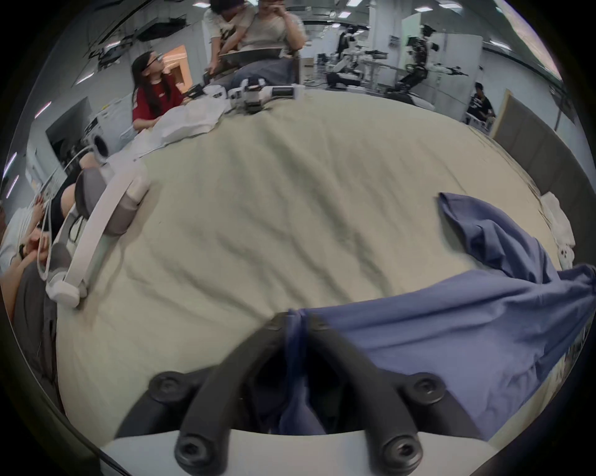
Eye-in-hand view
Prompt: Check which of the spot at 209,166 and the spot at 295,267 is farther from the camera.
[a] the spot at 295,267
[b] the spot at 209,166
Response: [b]

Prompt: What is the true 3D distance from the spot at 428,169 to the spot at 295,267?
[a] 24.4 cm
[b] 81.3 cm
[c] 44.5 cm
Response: [a]

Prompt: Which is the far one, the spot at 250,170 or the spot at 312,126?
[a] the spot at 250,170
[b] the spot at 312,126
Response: [b]

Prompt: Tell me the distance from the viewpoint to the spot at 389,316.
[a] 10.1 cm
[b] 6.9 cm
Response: [a]

